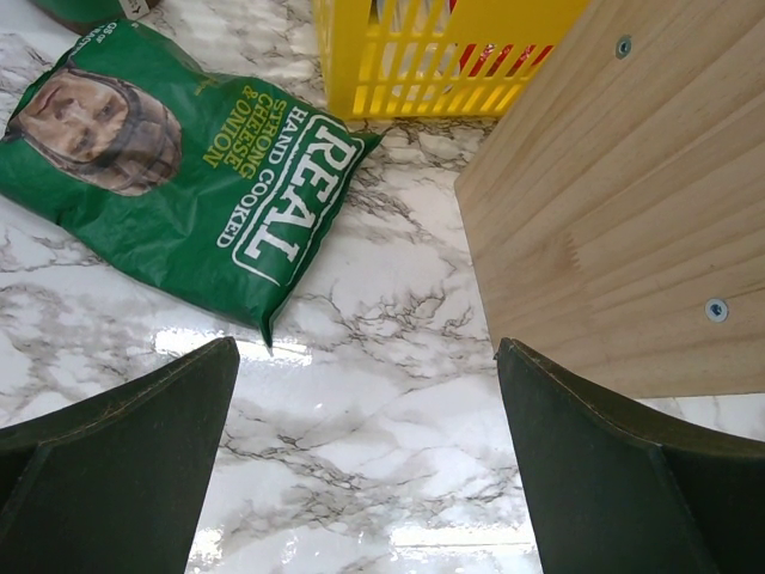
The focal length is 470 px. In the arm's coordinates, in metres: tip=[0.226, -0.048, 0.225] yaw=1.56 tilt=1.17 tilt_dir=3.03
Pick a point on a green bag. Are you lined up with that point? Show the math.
Green bag: pixel (200, 179)
Spot straight below the gripper: (313, 395)
Offset right in the picture ≈ -0.090 m
Offset up in the picture ≈ 0.150 m
Picture right, in the arm's axes = (cos(yaw), sin(yaw)) = (cos(1.56), sin(1.56)) = (0.011, 1.000)
Picture up, in the arm's axes = (-sin(yaw), cos(yaw)) = (-1.000, 0.011)
Move = offset right · picture right + offset up · picture up = -0.090 · (0.011, 1.000) + 0.150 · (-1.000, 0.011) = (-0.151, -0.088) m
New position = tip + move = (0.226, -0.048) + (-0.151, -0.088) = (0.075, -0.136) m
Length of the move = √((-0.151)² + (-0.088)²) = 0.175 m
Lined up (within 0.02 m)? 0.175 ≥ 0.02, so no
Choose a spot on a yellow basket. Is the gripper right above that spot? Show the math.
Yellow basket: pixel (460, 56)
Spot straight below the gripper: (313, 395)
Offset right in the picture ≈ 0.088 m
Offset up in the picture ≈ 0.234 m
Picture right, in the arm's axes = (cos(yaw), sin(yaw)) = (cos(1.56), sin(1.56)) = (0.011, 1.000)
Picture up, in the arm's axes = (-sin(yaw), cos(yaw)) = (-1.000, 0.011)
Move = offset right · picture right + offset up · picture up = 0.088 · (0.011, 1.000) + 0.234 · (-1.000, 0.011) = (-0.233, 0.091) m
New position = tip + move = (0.226, -0.048) + (-0.233, 0.091) = (-0.007, 0.043) m
Length of the move = √((-0.233)² + 0.091²) = 0.250 m
Lined up (within 0.02 m)? 0.250 ≥ 0.02, so no
